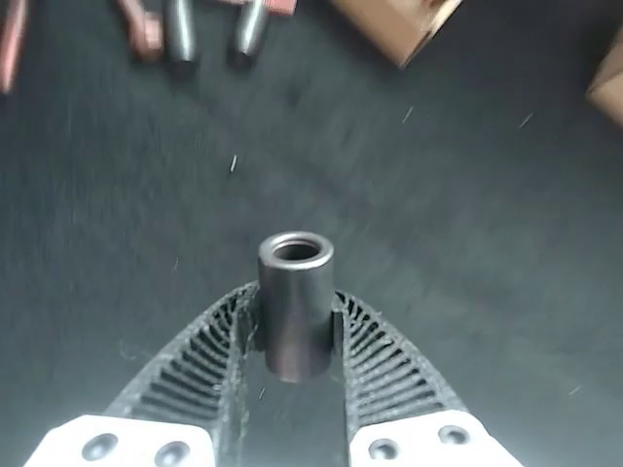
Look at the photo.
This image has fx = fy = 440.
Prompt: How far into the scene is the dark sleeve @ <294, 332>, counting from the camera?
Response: 0.119 metres

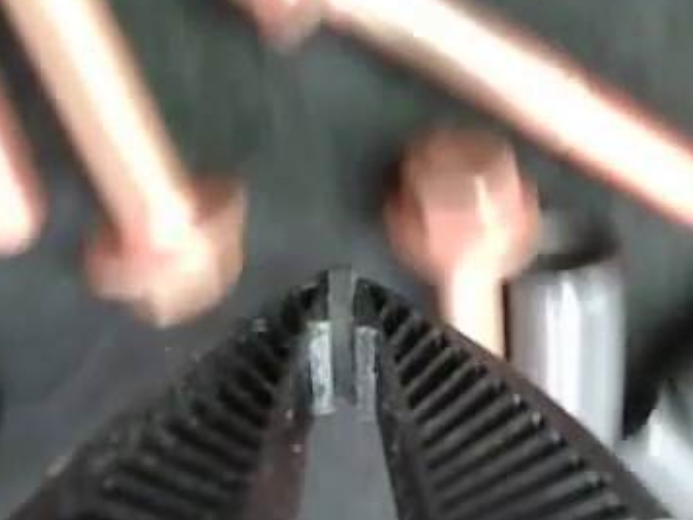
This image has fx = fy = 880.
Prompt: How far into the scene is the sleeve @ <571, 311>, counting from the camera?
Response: 0.126 metres

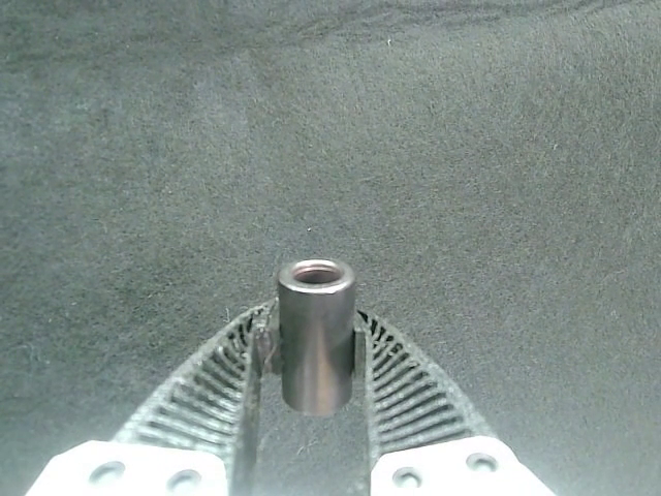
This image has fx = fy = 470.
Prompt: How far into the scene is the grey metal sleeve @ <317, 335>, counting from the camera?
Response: 0.115 metres

